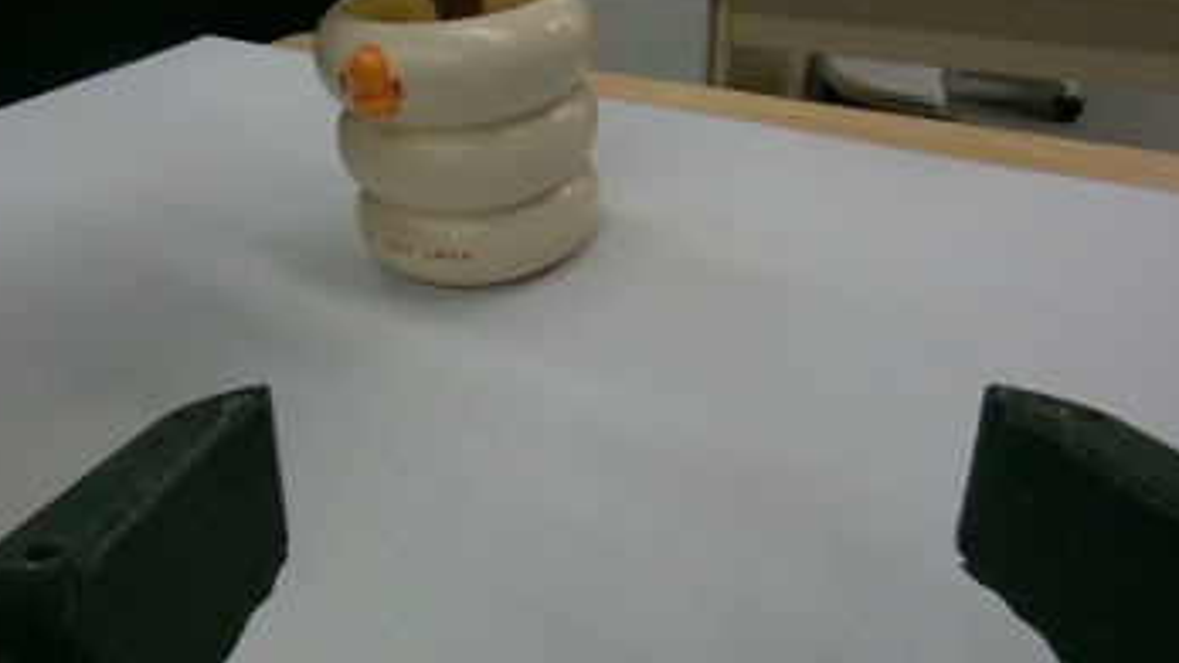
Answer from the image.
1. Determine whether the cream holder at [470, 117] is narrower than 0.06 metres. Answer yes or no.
no
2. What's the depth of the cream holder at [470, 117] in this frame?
~247 millimetres
